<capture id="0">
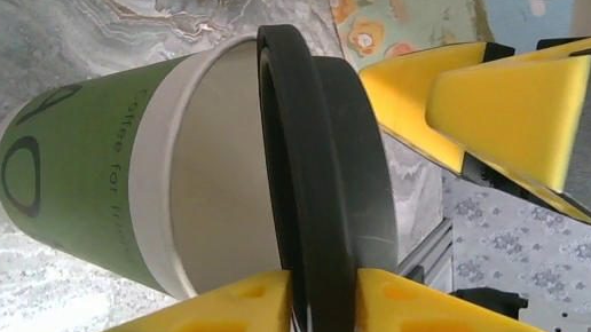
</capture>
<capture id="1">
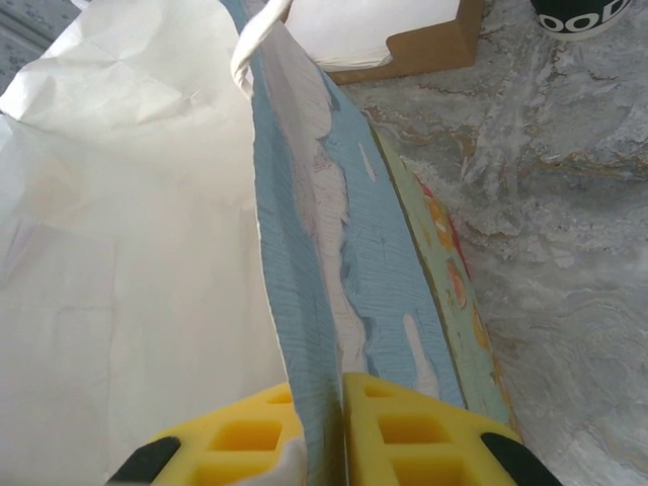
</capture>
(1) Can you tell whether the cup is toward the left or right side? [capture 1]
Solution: right
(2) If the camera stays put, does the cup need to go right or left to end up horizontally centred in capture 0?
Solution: right
